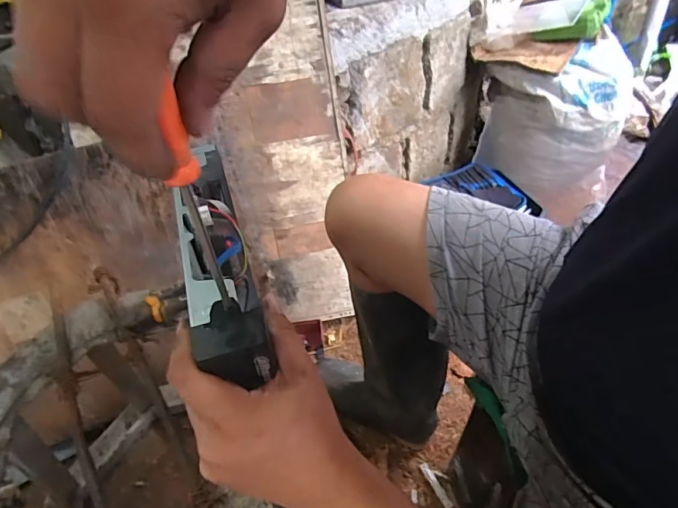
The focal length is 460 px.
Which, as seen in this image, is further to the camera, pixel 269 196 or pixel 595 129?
pixel 595 129

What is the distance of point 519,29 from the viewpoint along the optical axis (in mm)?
1127

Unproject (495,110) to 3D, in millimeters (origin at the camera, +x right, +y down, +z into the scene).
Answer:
(435, -397, 1264)

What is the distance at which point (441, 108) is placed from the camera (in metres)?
1.204

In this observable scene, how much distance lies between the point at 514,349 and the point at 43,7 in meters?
0.478

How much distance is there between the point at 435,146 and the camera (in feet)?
4.156

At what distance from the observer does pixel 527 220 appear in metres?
0.520

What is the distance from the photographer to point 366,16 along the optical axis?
0.916 m

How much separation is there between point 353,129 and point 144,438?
0.761 metres

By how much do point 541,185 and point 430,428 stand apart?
34.23 inches

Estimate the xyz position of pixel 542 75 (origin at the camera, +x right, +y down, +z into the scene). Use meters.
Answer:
(0.502, -0.440, 1.124)

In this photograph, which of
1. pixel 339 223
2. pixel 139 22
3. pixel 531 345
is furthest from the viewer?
pixel 339 223

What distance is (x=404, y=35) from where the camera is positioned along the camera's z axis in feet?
3.248

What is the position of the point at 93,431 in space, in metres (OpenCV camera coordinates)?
(-0.474, 0.343, 0.879)

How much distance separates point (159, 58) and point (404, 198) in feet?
1.441

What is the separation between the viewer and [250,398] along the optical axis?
0.261 m

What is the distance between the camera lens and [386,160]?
1.145 metres

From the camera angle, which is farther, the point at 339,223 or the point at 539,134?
the point at 539,134

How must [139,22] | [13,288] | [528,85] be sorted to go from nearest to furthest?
[139,22] → [13,288] → [528,85]

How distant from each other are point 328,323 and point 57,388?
1.844 feet

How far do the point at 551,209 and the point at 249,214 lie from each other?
0.929 meters

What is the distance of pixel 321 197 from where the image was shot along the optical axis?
0.886m

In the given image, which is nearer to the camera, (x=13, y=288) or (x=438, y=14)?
(x=13, y=288)
